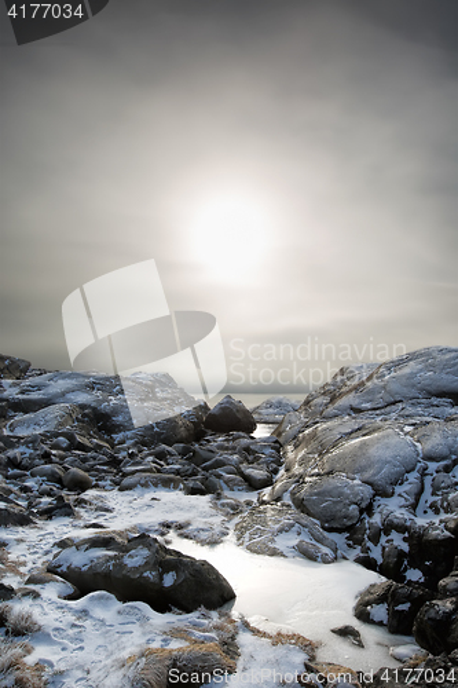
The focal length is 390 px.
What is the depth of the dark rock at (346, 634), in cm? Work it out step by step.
Endpoints: (331, 628), (364, 646)
Real span ≈ 40.4 cm
Span in pixels = √((364 - 331)² + (646 - 628)²) = 38 px
Depth = focal length · real span / span in pixels = 390 · 40.4 / 38 = 414.6 cm
